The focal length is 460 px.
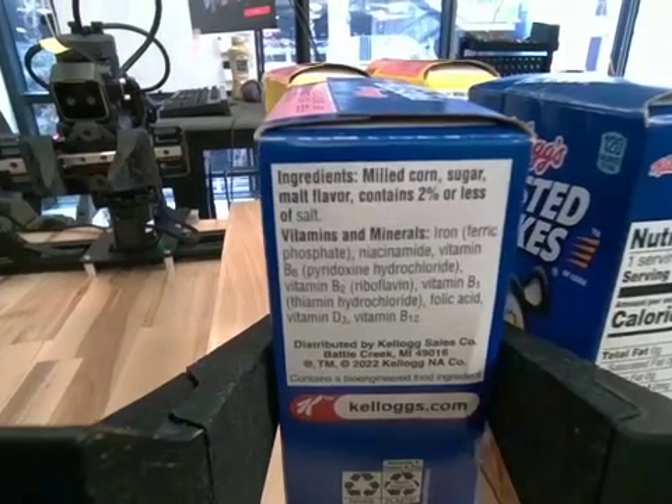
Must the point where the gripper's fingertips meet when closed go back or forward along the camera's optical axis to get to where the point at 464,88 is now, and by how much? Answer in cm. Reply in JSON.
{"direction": "forward", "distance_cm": 9.1}

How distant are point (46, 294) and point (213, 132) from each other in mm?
521

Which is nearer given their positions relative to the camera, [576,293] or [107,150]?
[576,293]

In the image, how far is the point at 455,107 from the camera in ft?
0.241

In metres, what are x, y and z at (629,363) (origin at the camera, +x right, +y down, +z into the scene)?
(0.066, 0.025, 0.101)

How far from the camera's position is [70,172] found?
46.5cm

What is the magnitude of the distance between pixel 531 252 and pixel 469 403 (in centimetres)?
4.8

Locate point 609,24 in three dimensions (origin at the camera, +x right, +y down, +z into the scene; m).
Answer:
(2.141, -1.782, 3.494)

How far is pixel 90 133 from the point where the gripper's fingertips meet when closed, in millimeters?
462

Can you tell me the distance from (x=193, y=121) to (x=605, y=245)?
3.380ft

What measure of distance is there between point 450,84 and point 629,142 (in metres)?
0.129

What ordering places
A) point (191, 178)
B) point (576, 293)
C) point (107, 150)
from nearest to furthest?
point (576, 293) < point (107, 150) < point (191, 178)

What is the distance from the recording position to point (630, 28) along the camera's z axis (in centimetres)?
350.3

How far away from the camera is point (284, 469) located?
0.092 meters

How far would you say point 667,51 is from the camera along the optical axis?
3646 millimetres

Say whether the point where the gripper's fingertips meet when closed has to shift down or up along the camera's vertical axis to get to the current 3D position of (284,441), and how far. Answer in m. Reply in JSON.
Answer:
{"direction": "down", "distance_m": 0.019}

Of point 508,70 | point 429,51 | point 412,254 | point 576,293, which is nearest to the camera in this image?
point 412,254

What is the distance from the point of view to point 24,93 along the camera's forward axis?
3215 mm

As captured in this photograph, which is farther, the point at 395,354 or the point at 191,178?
the point at 191,178

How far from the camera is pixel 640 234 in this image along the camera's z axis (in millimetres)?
87

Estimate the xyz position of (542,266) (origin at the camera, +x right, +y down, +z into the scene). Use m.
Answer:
(0.051, 0.004, 0.111)

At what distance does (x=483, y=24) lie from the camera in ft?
11.205

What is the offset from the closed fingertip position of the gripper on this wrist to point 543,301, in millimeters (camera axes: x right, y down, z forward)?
(39, -6, 2)

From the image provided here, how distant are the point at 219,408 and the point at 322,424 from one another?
0.029m

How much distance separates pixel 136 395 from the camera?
0.411m

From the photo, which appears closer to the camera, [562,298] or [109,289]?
[562,298]

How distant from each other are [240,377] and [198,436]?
0.016 meters
